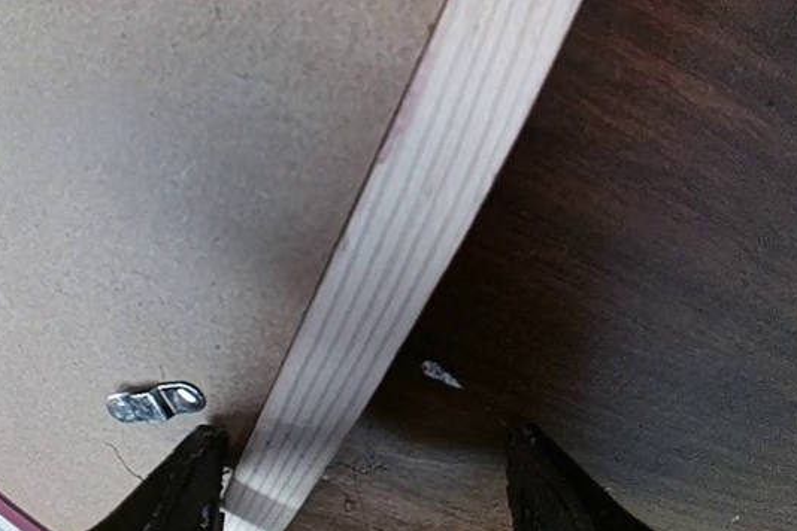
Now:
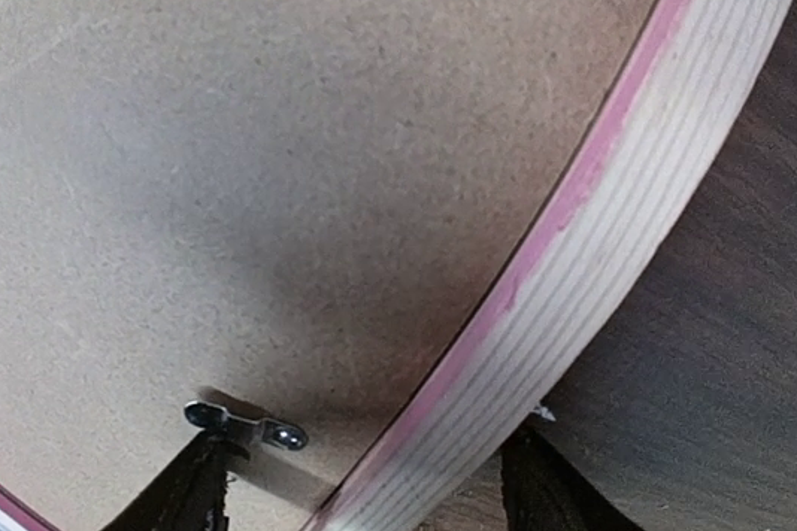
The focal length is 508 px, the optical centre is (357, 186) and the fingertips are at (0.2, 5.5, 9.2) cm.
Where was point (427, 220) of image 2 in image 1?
[273, 168]
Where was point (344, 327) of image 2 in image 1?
[215, 280]
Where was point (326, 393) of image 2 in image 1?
[212, 349]
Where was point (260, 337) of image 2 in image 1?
[149, 294]
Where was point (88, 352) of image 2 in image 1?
[20, 321]
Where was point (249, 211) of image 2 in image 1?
[127, 171]
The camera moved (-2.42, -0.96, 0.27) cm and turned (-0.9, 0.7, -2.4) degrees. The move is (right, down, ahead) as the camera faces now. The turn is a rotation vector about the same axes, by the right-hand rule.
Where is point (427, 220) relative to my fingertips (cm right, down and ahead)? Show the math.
Match in image 1: (273, 168)
Lens distortion: small
Without the rotation = (273, 168) rotated by (0.9, -0.7, 2.4) degrees = (268, 156)
Disparity in x = 268 - 427 = -159 px
Pixels from centre = 268 - 357 = -89 px
Depth = (focal length · move right - pixels from centre · move ahead) / disparity = (508 · (-2.42) - (-89) · 0.27) / (-159) = (-1229.36 - (-24.03)) / (-159) = -1205.33 / (-159) = 7.6 cm
Right of the camera = (x - centre x) · depth / focal length = (427 - 357) · 7.6 / 508 = 1.0 cm
Down from the camera = (y - centre y) · depth / focal length = (220 - 186) · 7.6 / 508 = 0.5 cm
From the fingertips = (right, down, depth) - fingertips = (1.0, 0.5, 7.6) - (0.2, 5.5, 9.2) = (0.8, -5.0, -1.6) cm
Between the fingers? no
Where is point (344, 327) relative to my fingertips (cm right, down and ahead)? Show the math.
Match in image 1: (215, 280)
Lens distortion: small
Without the rotation = (215, 280) rotated by (0.9, -0.7, 2.4) degrees = (205, 266)
Disparity in x = 205 - 344 = -139 px
Pixels from centre = 205 - 357 = -152 px
Depth = (focal length · move right - pixels from centre · move ahead) / disparity = (508 · (-2.42) - (-152) · 0.27) / (-139) = (-1229.36 - (-41.04)) / (-139) = -1188.32 / (-139) = 8.5 cm
Right of the camera = (x - centre x) · depth / focal length = (344 - 357) · 8.5 / 508 = -0.2 cm
Down from the camera = (y - centre y) · depth / focal length = (327 - 186) · 8.5 / 508 = 2.4 cm
From the fingertips = (right, down, depth) - fingertips = (-0.2, 2.4, 8.5) - (0.2, 5.5, 9.2) = (-0.4, -3.1, -0.7) cm
Between the fingers? no
